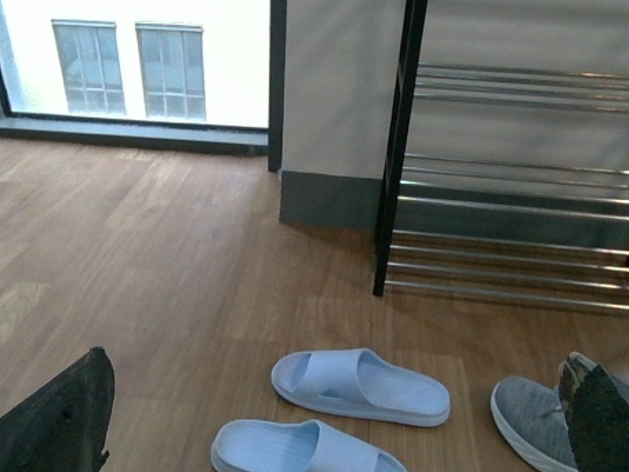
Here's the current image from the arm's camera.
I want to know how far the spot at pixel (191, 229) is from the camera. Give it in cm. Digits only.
105.2
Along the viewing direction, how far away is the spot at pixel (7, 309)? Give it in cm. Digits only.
84.1
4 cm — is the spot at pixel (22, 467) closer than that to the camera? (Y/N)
N.
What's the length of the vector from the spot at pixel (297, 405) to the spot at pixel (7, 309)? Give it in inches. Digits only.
19.5
